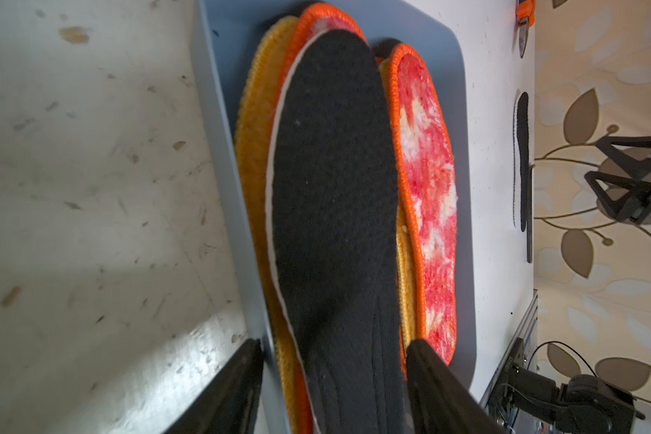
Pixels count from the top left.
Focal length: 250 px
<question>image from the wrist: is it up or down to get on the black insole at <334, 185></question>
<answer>Up.</answer>
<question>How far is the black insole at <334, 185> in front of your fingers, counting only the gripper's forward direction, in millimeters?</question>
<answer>About 28 mm.</answer>
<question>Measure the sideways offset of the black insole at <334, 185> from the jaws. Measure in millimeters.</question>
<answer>Left by 1 mm.</answer>
